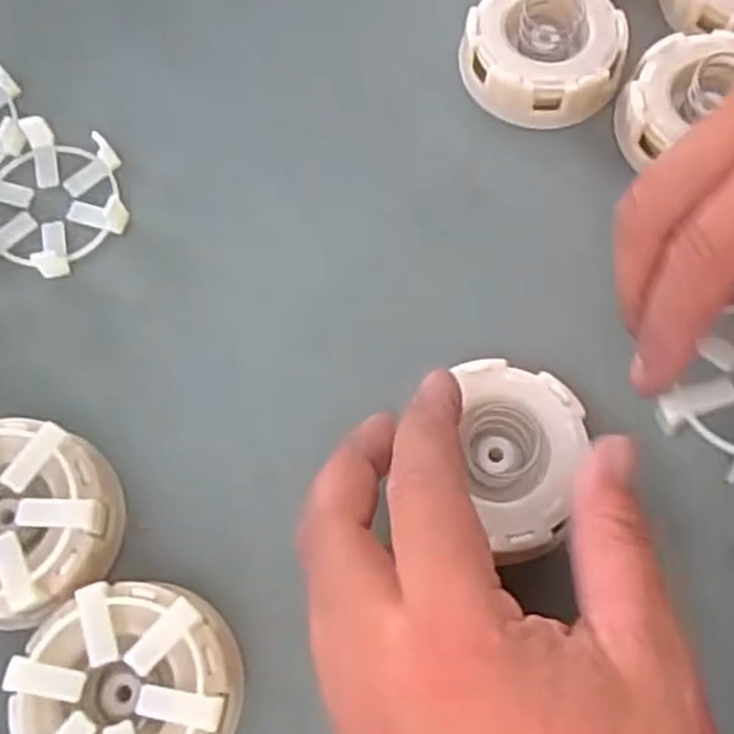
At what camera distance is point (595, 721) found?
0.18 metres

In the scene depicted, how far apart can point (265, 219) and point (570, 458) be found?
0.14 meters

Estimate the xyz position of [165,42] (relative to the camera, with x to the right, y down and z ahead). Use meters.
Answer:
(-0.083, -0.134, 0.344)

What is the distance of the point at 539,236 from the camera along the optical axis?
308 mm

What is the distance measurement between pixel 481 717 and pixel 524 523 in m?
0.08

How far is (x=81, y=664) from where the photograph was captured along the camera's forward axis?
24.1 cm

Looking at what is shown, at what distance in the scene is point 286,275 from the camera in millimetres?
309

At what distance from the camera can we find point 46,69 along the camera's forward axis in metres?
0.33

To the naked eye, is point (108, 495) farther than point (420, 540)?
Yes

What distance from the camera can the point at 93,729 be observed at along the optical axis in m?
0.23

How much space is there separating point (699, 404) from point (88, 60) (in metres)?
0.27

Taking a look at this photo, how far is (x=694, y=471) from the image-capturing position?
0.28 m

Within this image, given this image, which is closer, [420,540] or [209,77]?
[420,540]

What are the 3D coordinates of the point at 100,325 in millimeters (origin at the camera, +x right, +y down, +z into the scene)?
(-95, -15, 299)

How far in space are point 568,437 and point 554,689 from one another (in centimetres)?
9.5

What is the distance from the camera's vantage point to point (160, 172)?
0.32 meters

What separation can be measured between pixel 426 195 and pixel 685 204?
0.11m

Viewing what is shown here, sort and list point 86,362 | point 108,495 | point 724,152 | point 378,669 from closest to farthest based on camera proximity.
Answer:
point 378,669 < point 724,152 < point 108,495 < point 86,362

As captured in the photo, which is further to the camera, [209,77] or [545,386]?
[209,77]

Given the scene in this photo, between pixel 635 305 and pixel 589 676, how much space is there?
0.11 meters

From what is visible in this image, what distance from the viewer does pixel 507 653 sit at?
0.621 ft

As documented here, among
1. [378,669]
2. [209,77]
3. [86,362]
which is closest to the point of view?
[378,669]

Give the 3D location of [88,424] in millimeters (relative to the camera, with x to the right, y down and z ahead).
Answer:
(-95, 19, 289)
